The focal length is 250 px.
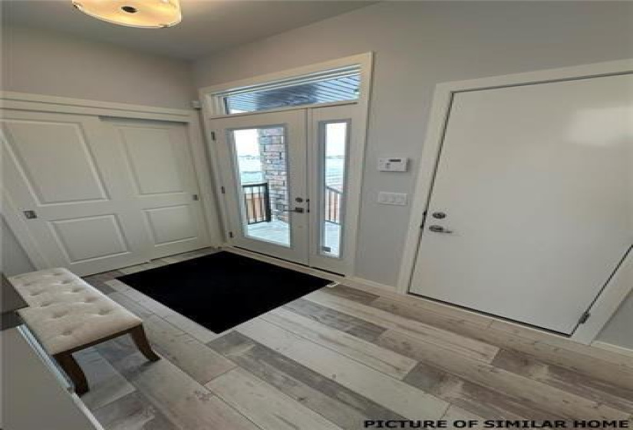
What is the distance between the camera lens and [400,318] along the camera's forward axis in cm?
210

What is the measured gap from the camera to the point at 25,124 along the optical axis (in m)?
2.29

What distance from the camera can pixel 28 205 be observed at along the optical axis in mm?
2381

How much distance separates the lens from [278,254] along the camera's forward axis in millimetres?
3252

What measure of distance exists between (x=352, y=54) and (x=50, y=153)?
120 inches

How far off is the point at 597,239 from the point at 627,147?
1.89 ft

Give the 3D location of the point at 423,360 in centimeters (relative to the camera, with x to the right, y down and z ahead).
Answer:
(72, 98, 167)

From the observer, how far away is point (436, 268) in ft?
7.22

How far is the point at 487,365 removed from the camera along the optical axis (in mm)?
1635

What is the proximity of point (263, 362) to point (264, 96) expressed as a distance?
271cm

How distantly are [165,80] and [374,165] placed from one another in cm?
274

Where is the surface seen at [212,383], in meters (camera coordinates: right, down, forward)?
(-0.63, 1.01, 1.49)

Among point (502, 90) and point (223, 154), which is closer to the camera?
point (502, 90)

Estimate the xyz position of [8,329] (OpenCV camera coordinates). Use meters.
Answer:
(-0.66, 0.25, 0.53)

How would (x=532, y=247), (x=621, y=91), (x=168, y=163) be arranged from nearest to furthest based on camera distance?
(x=621, y=91), (x=532, y=247), (x=168, y=163)

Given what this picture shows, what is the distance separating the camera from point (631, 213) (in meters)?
1.48

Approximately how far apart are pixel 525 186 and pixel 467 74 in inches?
34.4

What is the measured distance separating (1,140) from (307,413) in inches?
133

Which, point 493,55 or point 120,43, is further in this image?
point 120,43

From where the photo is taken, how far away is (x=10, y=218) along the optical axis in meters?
2.29

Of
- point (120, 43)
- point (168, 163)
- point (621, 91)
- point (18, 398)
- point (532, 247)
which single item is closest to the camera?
point (18, 398)

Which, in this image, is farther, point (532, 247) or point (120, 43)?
point (120, 43)

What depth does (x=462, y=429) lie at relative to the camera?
1259 millimetres
